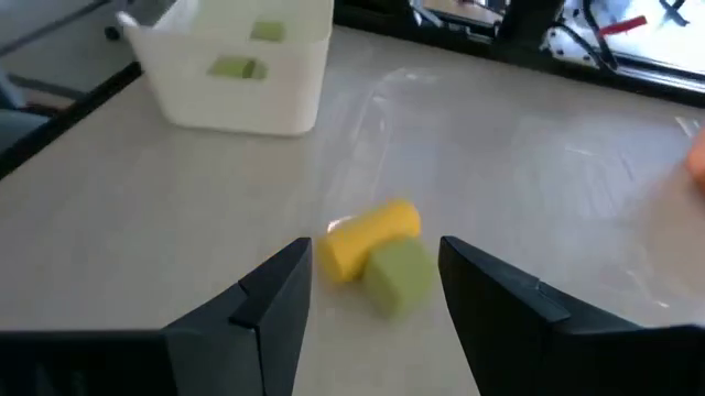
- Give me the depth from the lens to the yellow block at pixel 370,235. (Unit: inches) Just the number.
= 8.0
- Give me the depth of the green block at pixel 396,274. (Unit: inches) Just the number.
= 7.3
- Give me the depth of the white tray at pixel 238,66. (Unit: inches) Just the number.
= 9.6
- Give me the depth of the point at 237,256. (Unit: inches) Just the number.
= 8.4
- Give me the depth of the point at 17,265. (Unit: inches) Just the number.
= 7.7
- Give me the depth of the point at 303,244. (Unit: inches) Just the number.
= 3.9
